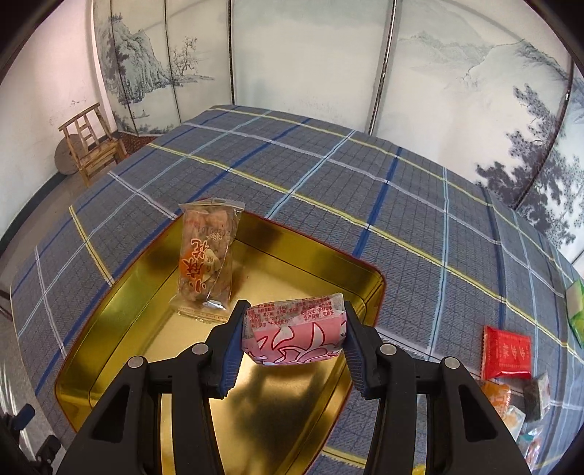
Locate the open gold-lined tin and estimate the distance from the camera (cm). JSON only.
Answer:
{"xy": [109, 322], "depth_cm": 13.1}

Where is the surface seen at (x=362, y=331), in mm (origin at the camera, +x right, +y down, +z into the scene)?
(29, 35, 87)

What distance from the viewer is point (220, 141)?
36.9 cm

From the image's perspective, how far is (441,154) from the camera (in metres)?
0.474

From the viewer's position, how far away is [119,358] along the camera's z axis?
140 mm

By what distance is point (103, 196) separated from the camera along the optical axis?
274 millimetres

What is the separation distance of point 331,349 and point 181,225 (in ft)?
0.526

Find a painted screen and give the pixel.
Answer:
(328, 54)

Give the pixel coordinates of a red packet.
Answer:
(505, 352)

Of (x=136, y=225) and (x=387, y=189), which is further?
(x=387, y=189)

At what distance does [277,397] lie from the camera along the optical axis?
142 mm

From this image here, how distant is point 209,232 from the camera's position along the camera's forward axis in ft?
0.551

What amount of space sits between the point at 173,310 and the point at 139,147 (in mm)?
1703

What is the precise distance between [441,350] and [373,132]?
576 millimetres

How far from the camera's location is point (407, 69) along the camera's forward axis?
1.193 feet

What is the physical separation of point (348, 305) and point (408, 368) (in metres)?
0.049

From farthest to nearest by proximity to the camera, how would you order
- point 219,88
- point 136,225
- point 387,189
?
point 219,88, point 387,189, point 136,225

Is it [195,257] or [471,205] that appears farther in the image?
[471,205]

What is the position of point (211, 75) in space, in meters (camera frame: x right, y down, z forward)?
(-0.317, -0.666, 0.641)

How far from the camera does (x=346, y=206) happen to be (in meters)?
0.269
